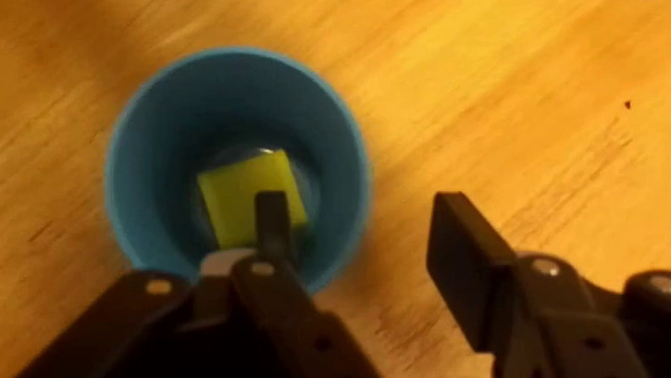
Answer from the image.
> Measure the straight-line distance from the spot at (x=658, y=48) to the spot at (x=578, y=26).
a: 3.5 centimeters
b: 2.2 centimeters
a
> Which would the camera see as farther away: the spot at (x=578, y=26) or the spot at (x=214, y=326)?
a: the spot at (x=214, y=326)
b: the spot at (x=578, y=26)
b
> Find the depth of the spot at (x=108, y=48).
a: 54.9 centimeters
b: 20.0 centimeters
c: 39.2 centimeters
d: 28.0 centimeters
d
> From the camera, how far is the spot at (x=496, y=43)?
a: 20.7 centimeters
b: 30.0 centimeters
b
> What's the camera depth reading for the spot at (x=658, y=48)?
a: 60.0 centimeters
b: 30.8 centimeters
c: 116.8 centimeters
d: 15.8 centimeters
b
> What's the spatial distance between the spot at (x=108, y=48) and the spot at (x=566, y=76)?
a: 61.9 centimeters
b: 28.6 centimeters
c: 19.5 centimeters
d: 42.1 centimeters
c
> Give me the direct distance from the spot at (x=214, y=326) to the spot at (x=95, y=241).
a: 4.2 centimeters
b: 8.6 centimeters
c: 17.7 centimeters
c
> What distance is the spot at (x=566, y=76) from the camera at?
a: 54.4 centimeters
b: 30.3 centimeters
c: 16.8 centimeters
b
